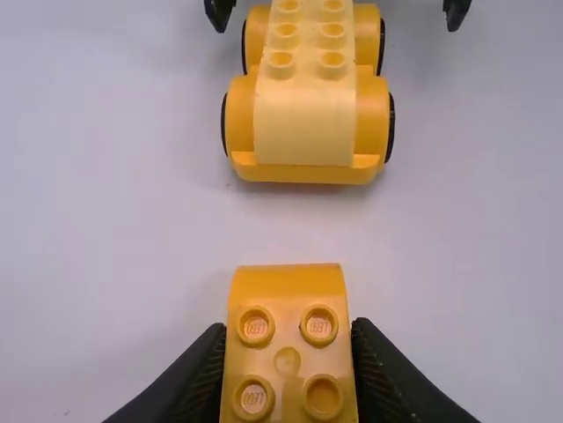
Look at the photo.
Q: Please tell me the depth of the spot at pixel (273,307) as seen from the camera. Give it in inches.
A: roughly 4 inches
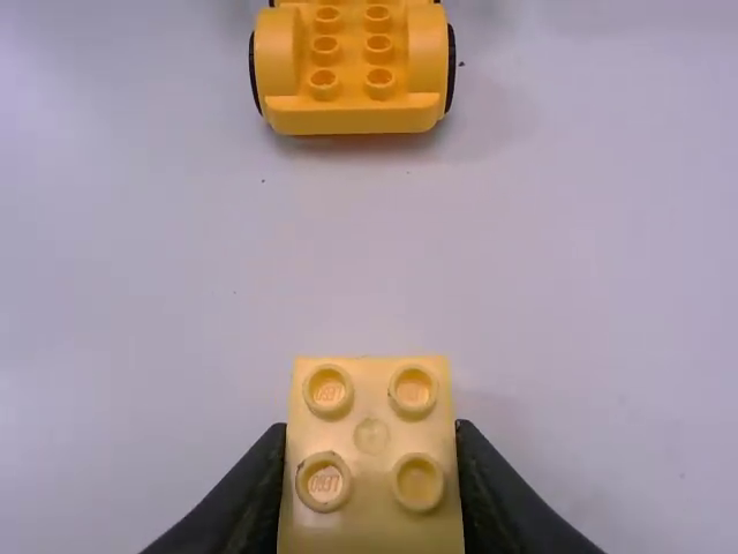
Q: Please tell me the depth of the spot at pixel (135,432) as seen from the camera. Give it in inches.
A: roughly 4 inches
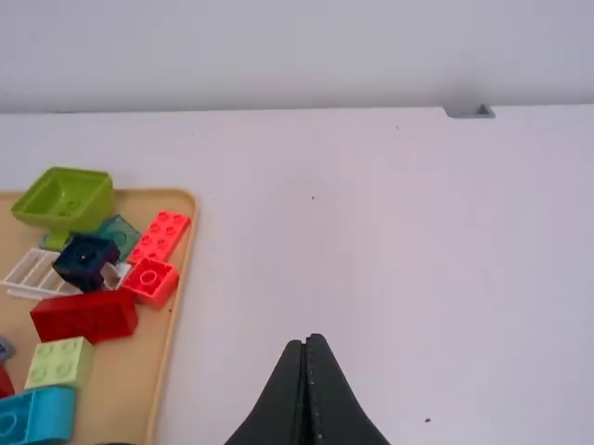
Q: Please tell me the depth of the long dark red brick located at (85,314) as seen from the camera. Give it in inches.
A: roughly 10 inches
